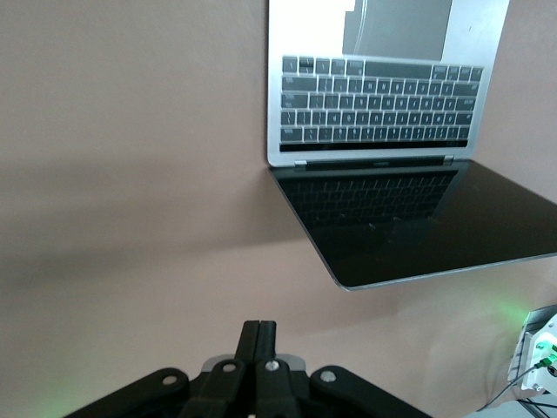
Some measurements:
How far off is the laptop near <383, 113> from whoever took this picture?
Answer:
I'd say 41.2 cm.
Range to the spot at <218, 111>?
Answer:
About 36.0 cm from the camera.
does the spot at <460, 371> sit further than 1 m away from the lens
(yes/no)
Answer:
No
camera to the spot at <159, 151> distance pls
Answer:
I'd estimate 35.7 cm.
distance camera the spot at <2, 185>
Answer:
Estimated at 32.6 cm.
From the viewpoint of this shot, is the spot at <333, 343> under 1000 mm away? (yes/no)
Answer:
Yes
